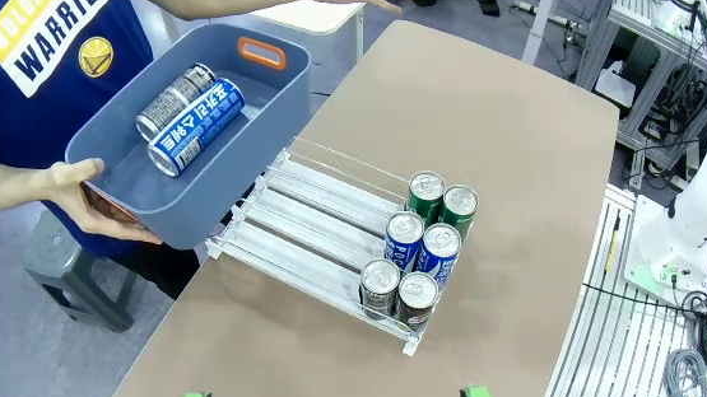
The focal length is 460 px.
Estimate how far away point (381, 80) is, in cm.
93.6
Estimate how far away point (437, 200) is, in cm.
64.0
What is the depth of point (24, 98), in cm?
49.4
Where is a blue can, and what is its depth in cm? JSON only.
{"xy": [201, 121], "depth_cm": 53.5}
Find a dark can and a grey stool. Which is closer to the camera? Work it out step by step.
Dark can: pixel (417, 289), depth ≈ 59.3 cm
Grey stool: pixel (57, 261), depth ≈ 130.1 cm
Comparison: 59.3 < 130.1
Closer to the camera: dark can
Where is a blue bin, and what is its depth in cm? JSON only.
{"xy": [178, 208], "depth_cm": 45.5}
